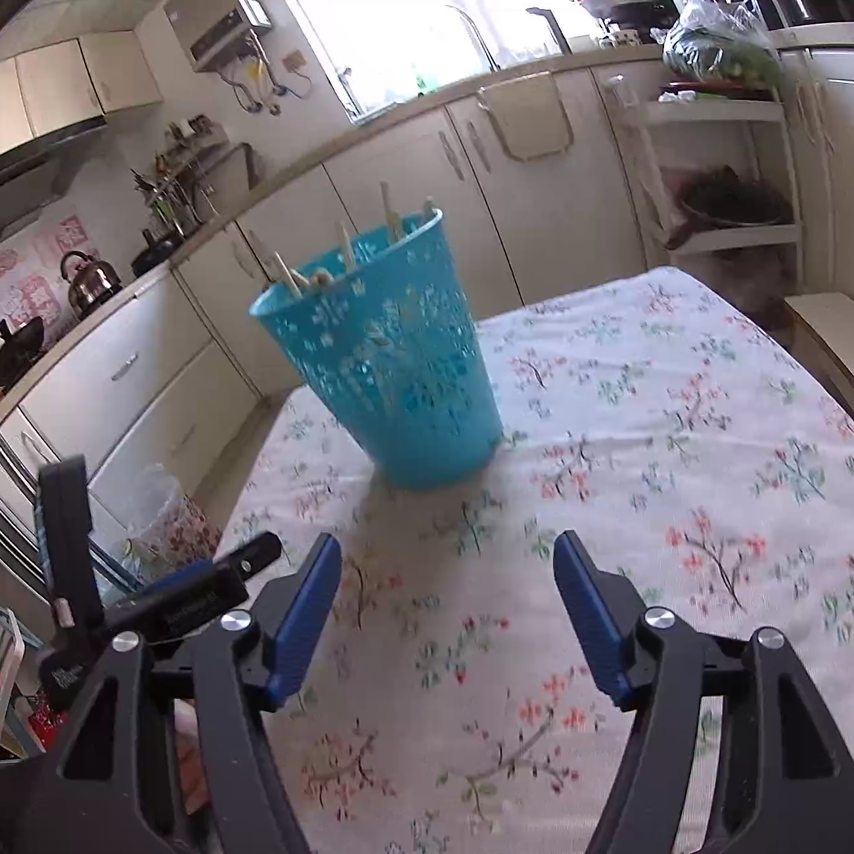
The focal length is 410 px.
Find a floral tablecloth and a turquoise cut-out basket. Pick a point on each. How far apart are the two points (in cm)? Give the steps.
Floral tablecloth: pixel (677, 460), depth ~ 21.1 cm
Turquoise cut-out basket: pixel (382, 355), depth ~ 20.1 cm
Difference in the image plane ~ 17.7 cm
Depth difference = 21.1 - 20.1 = 1.0 cm
Distance = sqrt(difference in the image plane**2 + depth difference**2) = sqrt(17.7**2 + 1.0**2) = 17.7 cm
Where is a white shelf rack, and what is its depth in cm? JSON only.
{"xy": [723, 164], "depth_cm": 62.2}
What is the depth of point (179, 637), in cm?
12.9
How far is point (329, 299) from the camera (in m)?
0.174
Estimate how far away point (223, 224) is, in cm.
101.5
